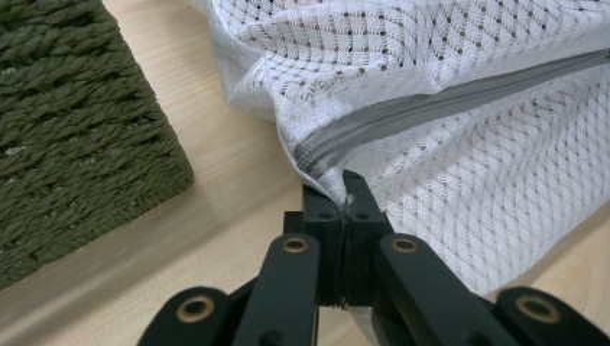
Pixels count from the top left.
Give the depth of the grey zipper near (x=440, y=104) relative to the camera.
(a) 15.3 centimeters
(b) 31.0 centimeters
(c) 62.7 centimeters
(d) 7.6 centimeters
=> (a)
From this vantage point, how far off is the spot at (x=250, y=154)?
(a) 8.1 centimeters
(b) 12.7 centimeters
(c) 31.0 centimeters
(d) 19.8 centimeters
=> (d)
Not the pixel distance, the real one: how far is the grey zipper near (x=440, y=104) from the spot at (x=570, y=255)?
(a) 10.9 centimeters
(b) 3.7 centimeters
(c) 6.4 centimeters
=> (a)
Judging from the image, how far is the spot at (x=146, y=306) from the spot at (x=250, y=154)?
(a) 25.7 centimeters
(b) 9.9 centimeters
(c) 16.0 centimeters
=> (b)
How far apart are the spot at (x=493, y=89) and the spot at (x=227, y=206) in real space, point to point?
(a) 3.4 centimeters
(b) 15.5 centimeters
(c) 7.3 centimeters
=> (b)
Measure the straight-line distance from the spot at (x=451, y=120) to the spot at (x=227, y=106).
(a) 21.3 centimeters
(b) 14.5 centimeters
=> (b)
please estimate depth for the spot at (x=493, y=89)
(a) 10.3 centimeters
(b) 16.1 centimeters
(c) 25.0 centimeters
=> (b)
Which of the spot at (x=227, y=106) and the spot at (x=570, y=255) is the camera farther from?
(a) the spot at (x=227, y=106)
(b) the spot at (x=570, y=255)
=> (a)
